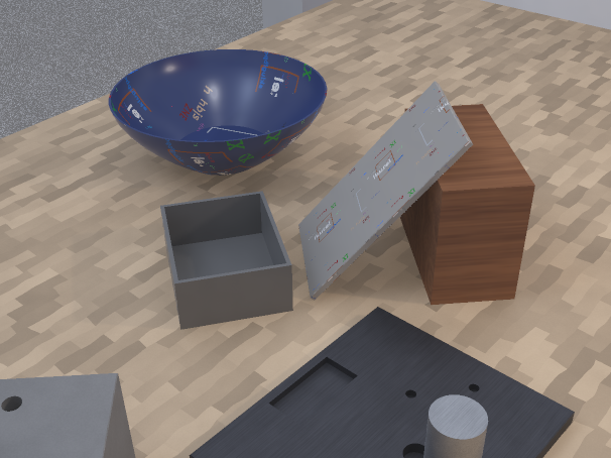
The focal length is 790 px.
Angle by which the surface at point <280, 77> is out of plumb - 35°
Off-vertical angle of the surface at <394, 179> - 41°
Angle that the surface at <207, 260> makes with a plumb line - 90°
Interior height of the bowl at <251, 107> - 5.5 centimetres
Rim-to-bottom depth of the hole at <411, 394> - 0.4 centimetres
